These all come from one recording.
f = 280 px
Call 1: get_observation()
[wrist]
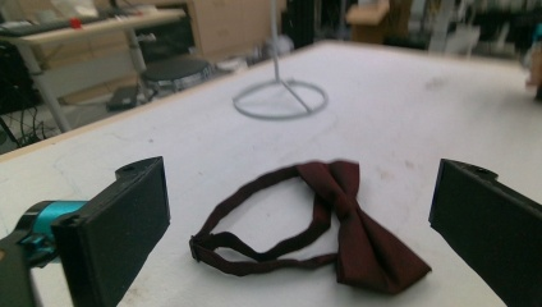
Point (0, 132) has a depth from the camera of 1.27 metres.
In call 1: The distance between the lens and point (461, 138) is 0.30 metres.
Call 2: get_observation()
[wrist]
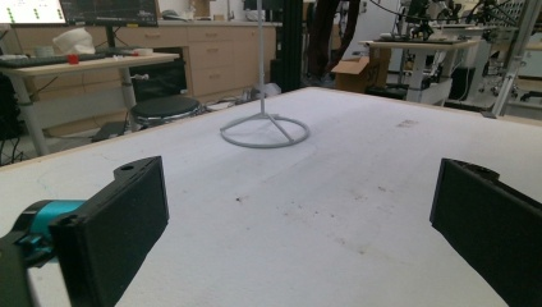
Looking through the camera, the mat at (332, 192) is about 0.28 metres away.
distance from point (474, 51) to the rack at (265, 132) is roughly 3.13 metres
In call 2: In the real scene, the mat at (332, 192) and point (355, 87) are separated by 2.10 metres, point to point.
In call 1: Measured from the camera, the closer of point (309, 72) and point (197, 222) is point (197, 222).
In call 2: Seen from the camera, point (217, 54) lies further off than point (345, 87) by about 0.67 metres.
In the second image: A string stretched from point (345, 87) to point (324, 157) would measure 2.03 metres.
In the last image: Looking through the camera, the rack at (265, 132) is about 0.44 metres away.
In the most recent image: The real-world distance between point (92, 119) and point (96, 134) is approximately 0.29 metres.
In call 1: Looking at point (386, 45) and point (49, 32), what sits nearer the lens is point (49, 32).
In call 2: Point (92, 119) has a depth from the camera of 2.34 metres.
